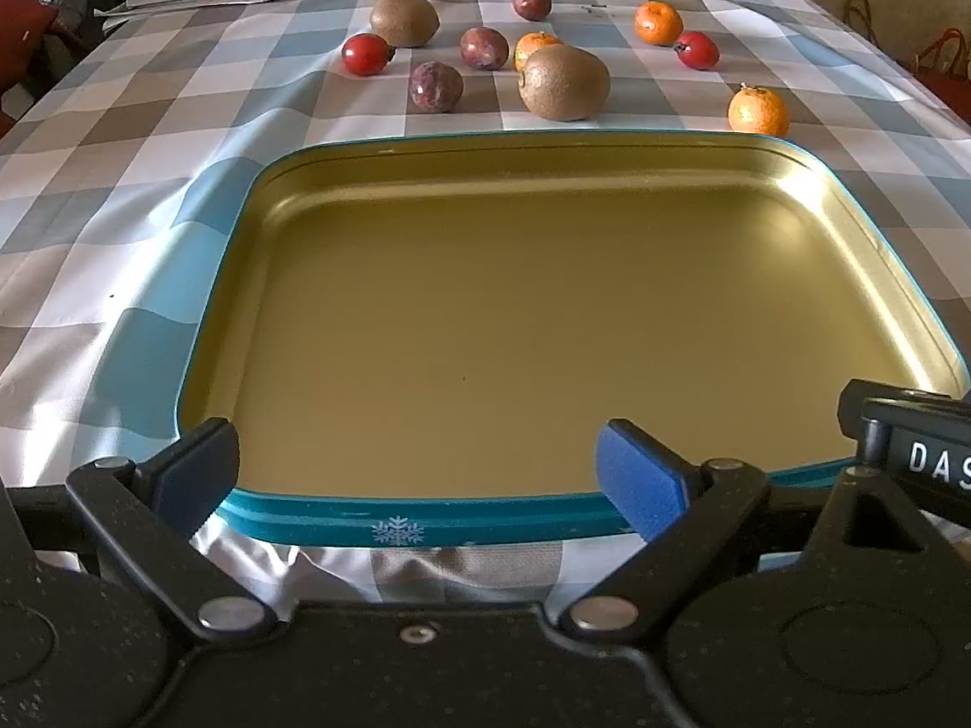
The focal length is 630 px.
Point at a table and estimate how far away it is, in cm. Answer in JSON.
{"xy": [17, 269], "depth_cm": 31.5}
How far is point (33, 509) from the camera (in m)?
0.080
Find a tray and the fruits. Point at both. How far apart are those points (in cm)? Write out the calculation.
Tray: pixel (416, 528), depth ≈ 17.5 cm
Fruits: pixel (563, 80), depth ≈ 37.3 cm
Gap in the image plane ≈ 21.6 cm
Depth gap = 37.3 - 17.5 = 19.8 cm
Distance = √(gap in the image plane² + depth gap²) = √(21.6² + 19.8²) = 29.3 cm
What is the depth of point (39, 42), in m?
0.600
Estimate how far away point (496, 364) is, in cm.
24.9
